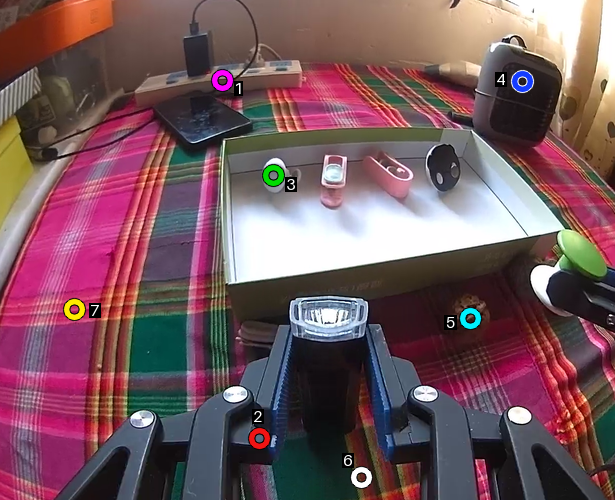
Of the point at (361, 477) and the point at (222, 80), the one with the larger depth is the point at (222, 80).
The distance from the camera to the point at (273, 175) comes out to 23.0cm.
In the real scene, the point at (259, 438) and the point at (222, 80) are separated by 44.5cm, point to point.
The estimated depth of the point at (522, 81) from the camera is 26.7cm.
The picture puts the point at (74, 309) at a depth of 17.0cm.
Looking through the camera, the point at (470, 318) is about 14.9cm away.
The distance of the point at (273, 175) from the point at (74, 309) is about 17.8cm.
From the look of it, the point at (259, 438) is 6.7cm from the camera.
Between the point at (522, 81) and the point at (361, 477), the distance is 41.4cm.
